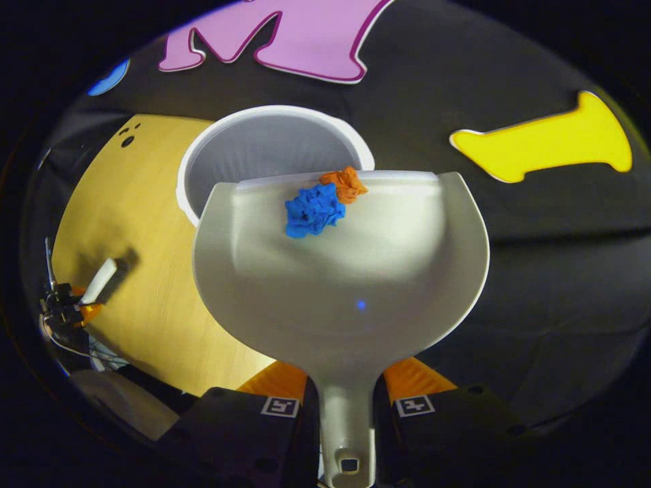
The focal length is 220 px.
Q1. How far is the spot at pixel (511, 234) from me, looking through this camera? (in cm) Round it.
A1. About 43 cm.

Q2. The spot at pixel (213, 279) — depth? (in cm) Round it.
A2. About 14 cm.

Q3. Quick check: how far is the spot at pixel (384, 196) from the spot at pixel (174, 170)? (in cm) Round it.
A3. About 53 cm.

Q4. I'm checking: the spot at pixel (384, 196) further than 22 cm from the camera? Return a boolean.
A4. False

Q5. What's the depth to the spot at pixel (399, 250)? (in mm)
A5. About 164 mm.

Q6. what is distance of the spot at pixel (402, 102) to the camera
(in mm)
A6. About 220 mm.

